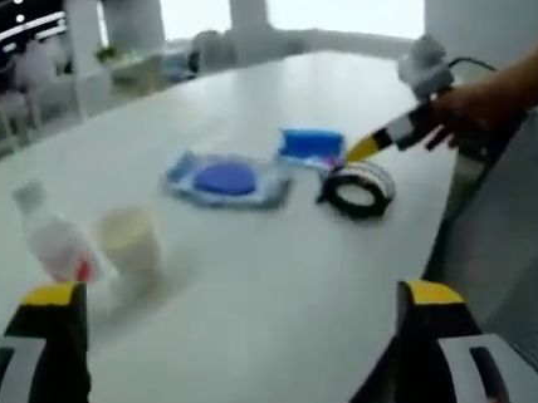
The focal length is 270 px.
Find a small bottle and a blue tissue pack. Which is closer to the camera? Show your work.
Small bottle: pixel (58, 244), depth: about 19.7 cm
Blue tissue pack: pixel (209, 180), depth: about 45.4 cm
Comparison: 19.7 < 45.4
Closer to the camera: small bottle
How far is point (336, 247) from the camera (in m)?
0.315
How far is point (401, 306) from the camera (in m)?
0.087
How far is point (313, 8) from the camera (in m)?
2.285
